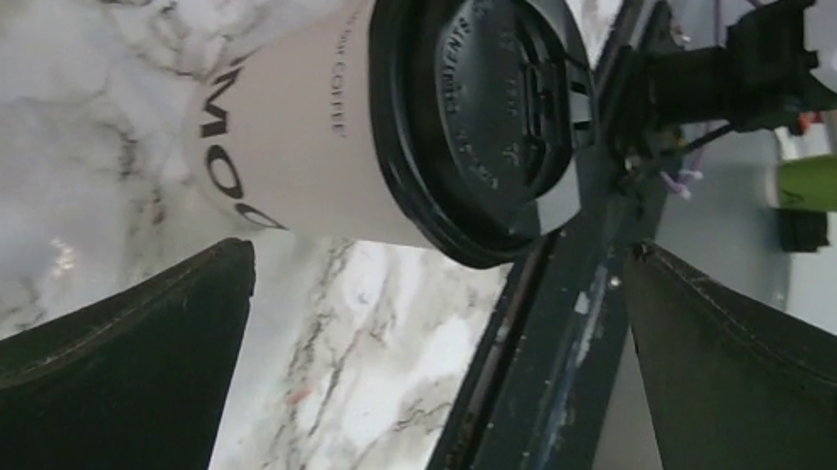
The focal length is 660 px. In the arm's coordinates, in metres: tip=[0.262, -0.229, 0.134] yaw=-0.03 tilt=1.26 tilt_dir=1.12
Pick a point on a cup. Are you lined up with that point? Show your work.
Cup: at (423, 118)
Going straight down, the gripper lands at: (165, 269)
Gap right in the picture ~ -0.001 m
Gap up in the picture ~ 0.032 m
Picture right, in the arm's axes = (cos(yaw), sin(yaw)) = (cos(-0.03), sin(-0.03)) = (1.000, -0.030)
Picture up, in the arm's axes = (-sin(yaw), cos(yaw)) = (0.030, 1.000)
Move = gap right * picture right + gap up * picture up = -0.001 * (1.000, -0.030) + 0.032 * (0.030, 1.000) = (0.000, 0.032) m
Goal = tip + move = (0.262, -0.229) + (0.000, 0.032) = (0.262, -0.197) m
Distance to move = sqrt(0.000**2 + 0.032**2) = 0.032 m
Lined up (within 0.02 m)? 0.032 >= 0.02, so no
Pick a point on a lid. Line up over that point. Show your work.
Lid: at (480, 71)
Going straight down, the gripper lands at: (165, 269)
Gap right in the picture ~ 0.016 m
Gap up in the picture ~ 0.047 m
Picture right, in the arm's axes = (cos(yaw), sin(yaw)) = (cos(-0.03), sin(-0.03)) = (1.000, -0.030)
Picture up, in the arm's axes = (-sin(yaw), cos(yaw)) = (0.030, 1.000)
Move = gap right * picture right + gap up * picture up = 0.016 * (1.000, -0.030) + 0.047 * (0.030, 1.000) = (0.017, 0.047) m
Goal = tip + move = (0.262, -0.229) + (0.017, 0.047) = (0.279, -0.182) m
Distance to move = sqrt(0.017**2 + 0.047**2) = 0.050 m
Lined up before the move (within 0.02 m)? 0.050 >= 0.02, so no
